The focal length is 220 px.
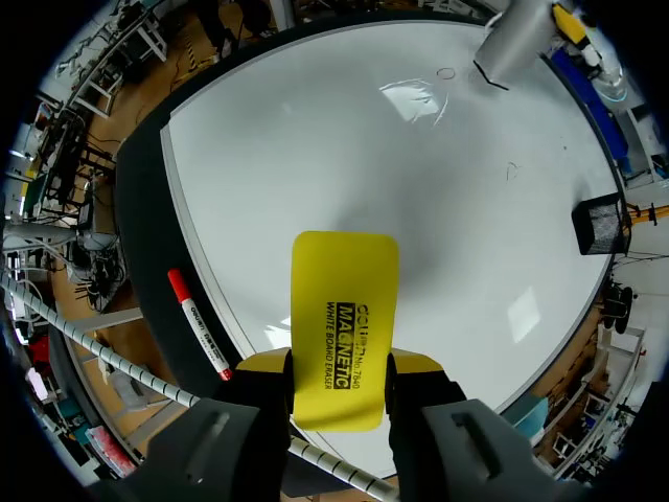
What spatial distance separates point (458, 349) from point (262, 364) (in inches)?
7.41

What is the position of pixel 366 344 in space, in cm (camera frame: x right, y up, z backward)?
(1.2, -3.9, -9.1)

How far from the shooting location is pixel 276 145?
19.2 cm

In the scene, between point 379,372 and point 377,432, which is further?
point 377,432

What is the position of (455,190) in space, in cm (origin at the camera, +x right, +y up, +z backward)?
(11.3, 6.4, -18.8)

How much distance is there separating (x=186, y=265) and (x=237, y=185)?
10.0cm

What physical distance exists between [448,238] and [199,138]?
29.6cm

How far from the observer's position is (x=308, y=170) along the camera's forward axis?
191 mm

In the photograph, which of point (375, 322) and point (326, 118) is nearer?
point (375, 322)

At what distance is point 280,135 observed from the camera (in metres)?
0.193

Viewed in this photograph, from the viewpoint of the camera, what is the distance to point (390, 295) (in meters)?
0.095

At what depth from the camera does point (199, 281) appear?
0.190m

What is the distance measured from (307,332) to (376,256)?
0.045 meters

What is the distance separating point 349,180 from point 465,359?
0.212 metres

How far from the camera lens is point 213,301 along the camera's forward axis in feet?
0.615

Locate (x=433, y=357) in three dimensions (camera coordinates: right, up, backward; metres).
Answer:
(0.090, -0.097, -0.182)

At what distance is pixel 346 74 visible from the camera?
19.5 centimetres

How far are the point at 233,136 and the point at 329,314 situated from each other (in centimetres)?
21.6

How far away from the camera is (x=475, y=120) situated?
0.624 ft

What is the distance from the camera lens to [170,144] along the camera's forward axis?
19.6 cm

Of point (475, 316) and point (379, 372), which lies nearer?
point (379, 372)
